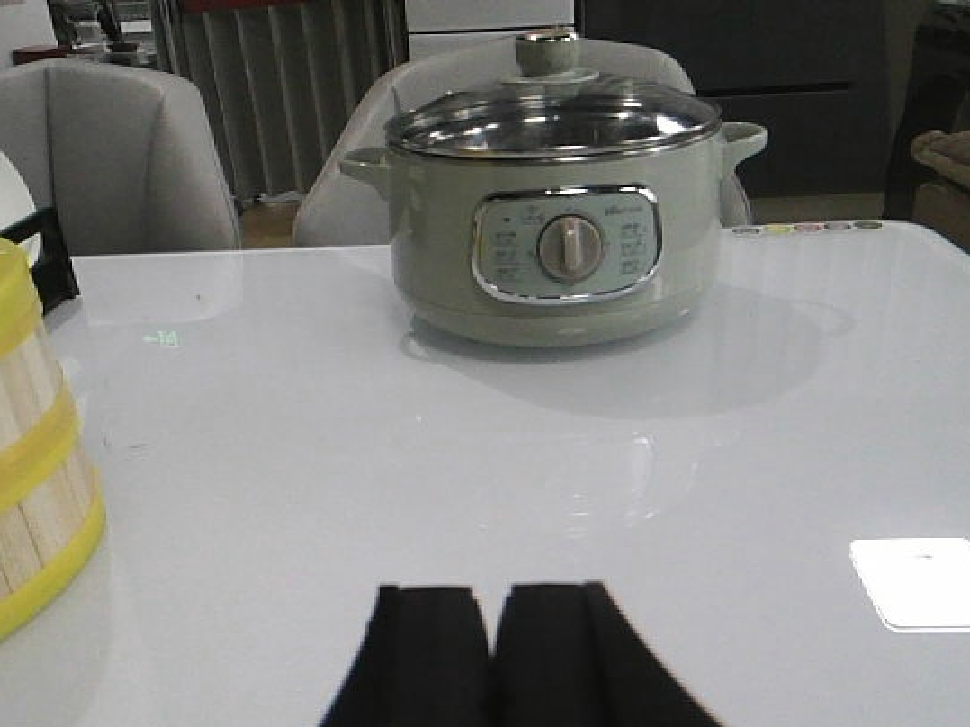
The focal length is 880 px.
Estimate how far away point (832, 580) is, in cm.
38.2
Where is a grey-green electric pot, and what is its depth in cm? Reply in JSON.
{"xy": [553, 193], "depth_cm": 53.5}
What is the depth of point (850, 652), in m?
0.346
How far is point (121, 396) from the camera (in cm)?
59.0
